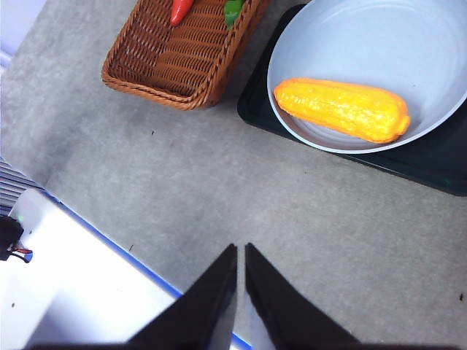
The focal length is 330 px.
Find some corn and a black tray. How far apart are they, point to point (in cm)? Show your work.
Corn: at (368, 113), depth ~ 28.7 cm
Black tray: at (432, 160), depth ~ 29.2 cm
Offset across the image ~ 7.1 cm
Depth offset = 29.2 - 28.7 = 0.5 cm
Straight-line distance = sqrt(offset across the image**2 + depth offset**2) = sqrt(7.1**2 + 0.5**2) = 7.1 cm
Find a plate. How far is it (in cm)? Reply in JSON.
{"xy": [401, 47], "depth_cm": 33.5}
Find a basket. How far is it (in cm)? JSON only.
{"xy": [179, 67], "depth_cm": 46.2}
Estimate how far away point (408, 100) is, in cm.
31.6
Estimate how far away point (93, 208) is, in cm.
46.3
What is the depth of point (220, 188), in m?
0.383
